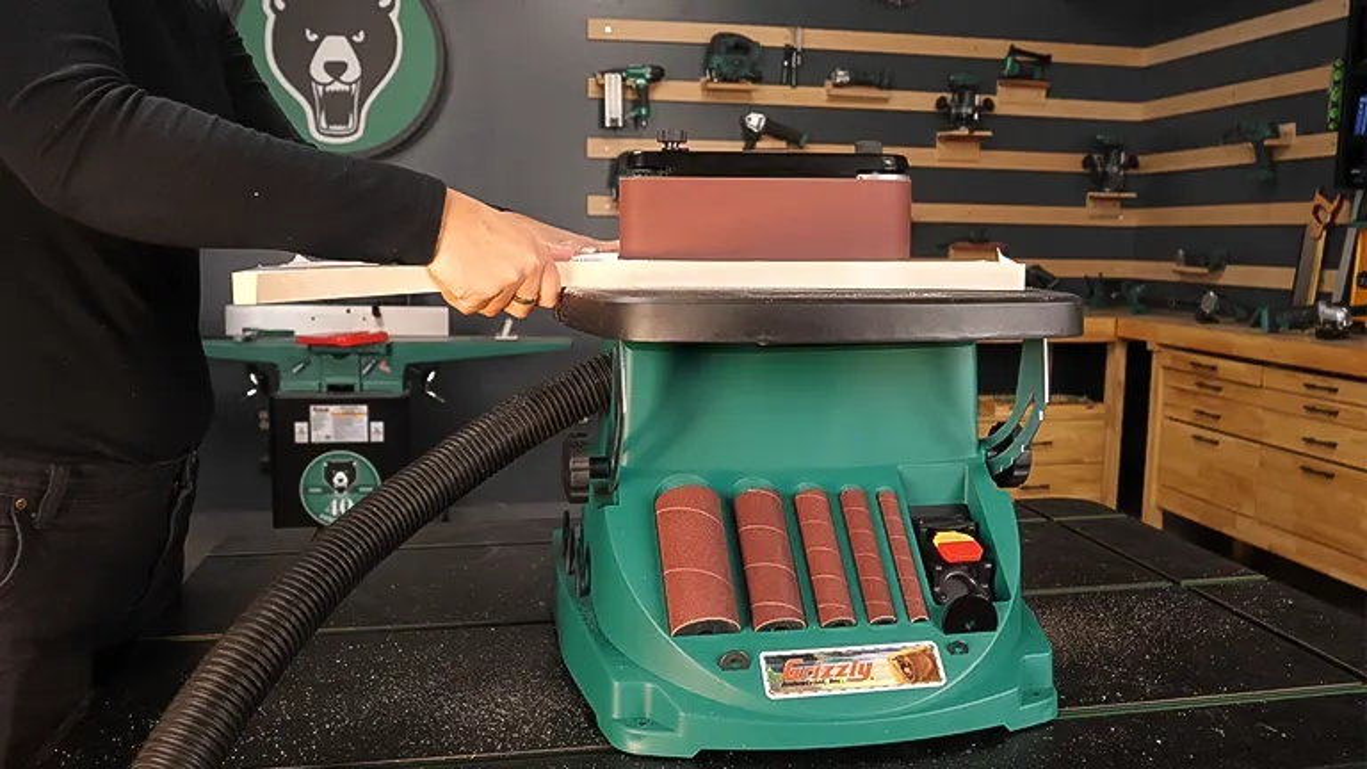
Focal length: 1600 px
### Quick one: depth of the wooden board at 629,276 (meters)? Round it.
1.49 m

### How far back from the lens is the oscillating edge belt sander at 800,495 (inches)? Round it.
60 in

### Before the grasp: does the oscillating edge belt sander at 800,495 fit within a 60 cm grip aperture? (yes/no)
yes

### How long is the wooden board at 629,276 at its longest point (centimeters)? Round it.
73 cm

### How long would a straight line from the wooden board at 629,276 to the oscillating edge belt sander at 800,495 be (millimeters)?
262 mm

